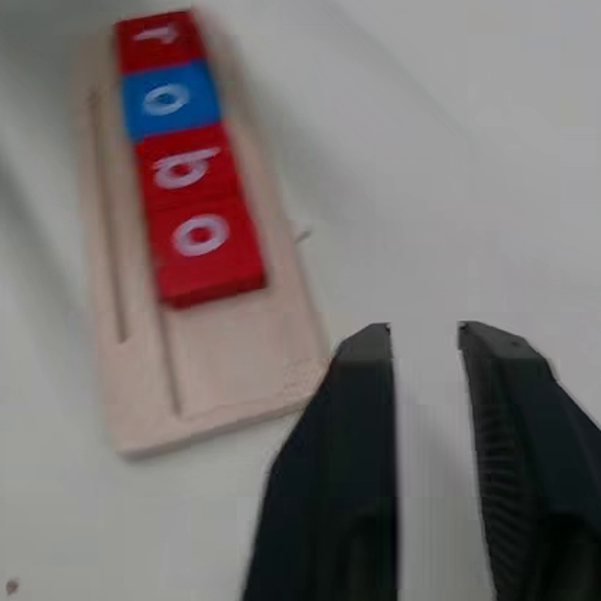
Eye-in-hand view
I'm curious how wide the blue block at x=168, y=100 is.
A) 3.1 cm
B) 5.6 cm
A
